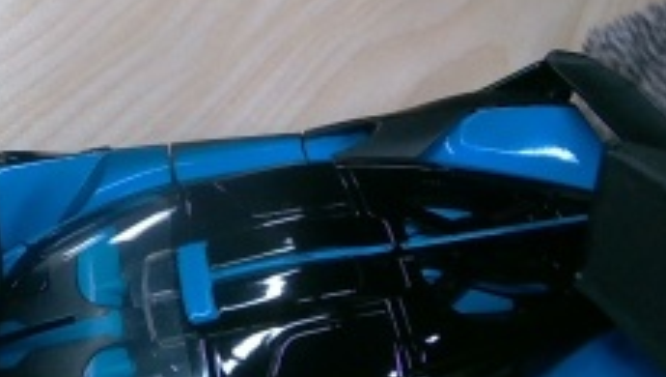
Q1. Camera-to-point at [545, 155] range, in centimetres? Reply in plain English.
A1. It's about 11.7 centimetres away.

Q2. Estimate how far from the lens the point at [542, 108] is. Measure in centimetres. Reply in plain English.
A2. I'd estimate 12.3 centimetres.

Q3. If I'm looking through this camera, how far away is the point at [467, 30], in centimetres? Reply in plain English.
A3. Approximately 17.7 centimetres.

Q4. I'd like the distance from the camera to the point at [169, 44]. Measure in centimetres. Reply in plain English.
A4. Depth: 15.4 centimetres.

